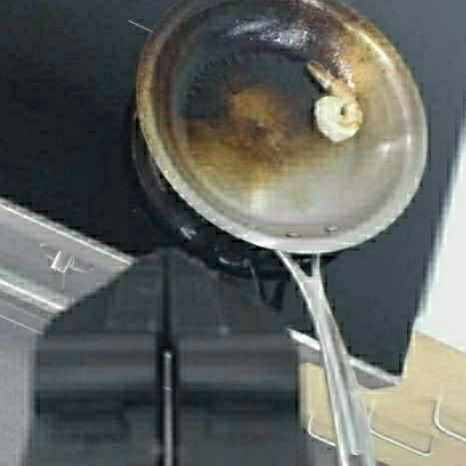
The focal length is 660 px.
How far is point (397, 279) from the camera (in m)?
0.51
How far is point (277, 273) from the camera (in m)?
0.49
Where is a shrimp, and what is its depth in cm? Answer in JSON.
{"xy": [338, 115], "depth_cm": 48.8}
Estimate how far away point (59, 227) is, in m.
0.42
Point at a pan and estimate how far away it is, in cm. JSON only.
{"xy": [281, 117], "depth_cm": 48.9}
